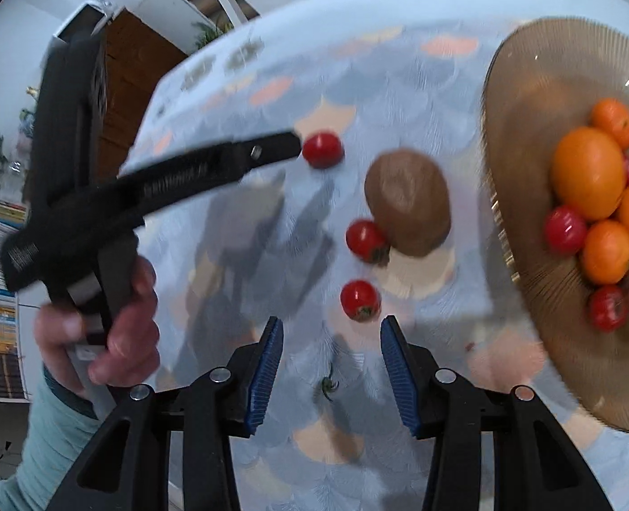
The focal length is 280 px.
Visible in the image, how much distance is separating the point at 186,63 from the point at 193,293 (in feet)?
1.643

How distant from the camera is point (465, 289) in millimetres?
156

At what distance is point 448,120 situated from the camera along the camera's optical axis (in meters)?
0.174

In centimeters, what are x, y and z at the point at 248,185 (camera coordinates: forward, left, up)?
(24.9, 6.2, 6.6)

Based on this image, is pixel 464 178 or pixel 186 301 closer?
pixel 464 178

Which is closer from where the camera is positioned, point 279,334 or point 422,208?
point 279,334

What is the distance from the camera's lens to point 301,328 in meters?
0.202

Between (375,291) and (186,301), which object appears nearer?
(375,291)

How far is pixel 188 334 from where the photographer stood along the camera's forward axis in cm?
25.7

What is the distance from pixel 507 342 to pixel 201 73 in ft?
1.809

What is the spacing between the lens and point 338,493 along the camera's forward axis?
0.162 meters

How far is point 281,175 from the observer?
23.3cm

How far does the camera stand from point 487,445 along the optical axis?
125 mm

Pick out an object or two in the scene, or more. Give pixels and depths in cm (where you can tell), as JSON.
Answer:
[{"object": "brown kiwi", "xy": [408, 208], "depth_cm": 13.8}, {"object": "ribbed amber glass bowl", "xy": [529, 102]}]

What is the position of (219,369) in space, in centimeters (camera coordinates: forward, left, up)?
(7.9, 3.0, -3.6)

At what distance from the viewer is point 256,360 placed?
87 mm

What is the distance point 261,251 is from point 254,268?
0.015m

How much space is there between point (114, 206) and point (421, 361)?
0.118 m
